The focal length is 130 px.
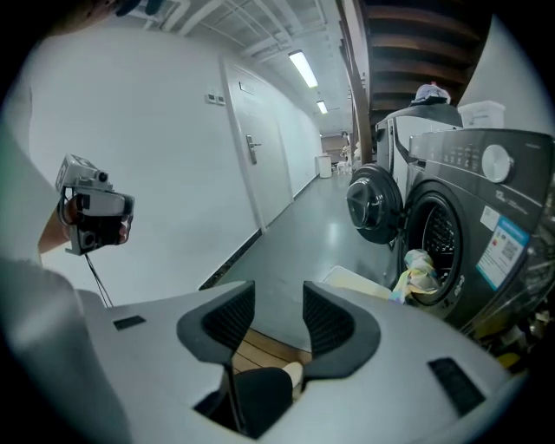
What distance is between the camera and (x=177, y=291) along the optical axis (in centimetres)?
69.9

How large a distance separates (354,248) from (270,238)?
2.890 feet

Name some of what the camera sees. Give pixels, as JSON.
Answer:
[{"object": "clothes", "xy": [418, 271]}, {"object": "open machine", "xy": [473, 216]}]

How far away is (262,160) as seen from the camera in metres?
1.560

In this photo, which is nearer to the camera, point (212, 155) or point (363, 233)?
point (363, 233)

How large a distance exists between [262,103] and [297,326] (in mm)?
2411

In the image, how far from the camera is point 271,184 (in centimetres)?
176.8

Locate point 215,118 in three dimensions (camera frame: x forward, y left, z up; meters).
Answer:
(0.923, 0.545, 0.882)

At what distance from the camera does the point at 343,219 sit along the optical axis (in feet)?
5.032

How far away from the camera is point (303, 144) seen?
3.063m

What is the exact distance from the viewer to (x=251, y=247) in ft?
4.501

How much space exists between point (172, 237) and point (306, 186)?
9.802 feet

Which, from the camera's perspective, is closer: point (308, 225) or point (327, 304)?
point (327, 304)

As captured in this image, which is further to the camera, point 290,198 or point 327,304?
point 290,198

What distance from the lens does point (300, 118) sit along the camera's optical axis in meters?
2.877

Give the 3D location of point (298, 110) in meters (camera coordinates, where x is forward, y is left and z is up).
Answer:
(2.800, -0.551, 2.793)

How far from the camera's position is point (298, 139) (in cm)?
272.4

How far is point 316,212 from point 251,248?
1.071m
